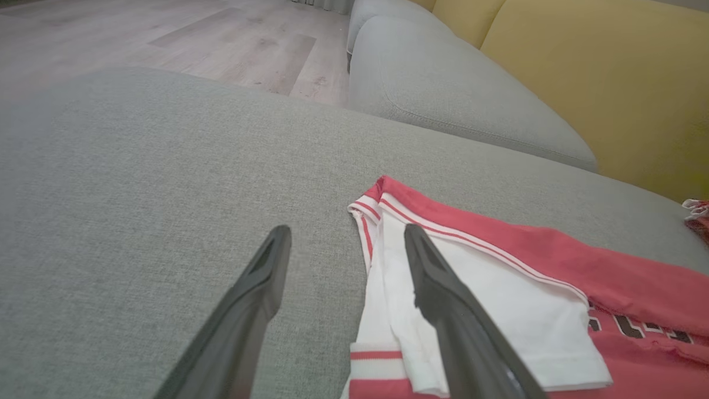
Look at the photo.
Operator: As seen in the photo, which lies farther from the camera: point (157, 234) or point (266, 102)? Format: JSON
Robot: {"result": "point (266, 102)"}
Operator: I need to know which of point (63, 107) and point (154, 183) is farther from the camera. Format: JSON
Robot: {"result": "point (63, 107)"}
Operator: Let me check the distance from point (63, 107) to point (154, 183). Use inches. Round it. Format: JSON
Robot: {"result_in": 6}
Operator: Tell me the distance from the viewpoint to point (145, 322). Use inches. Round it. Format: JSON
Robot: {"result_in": 6}
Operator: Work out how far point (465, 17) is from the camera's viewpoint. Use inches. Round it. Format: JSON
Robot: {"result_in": 67}
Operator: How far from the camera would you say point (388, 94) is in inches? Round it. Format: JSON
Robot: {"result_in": 24}
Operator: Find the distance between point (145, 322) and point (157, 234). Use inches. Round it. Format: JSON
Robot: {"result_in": 2}
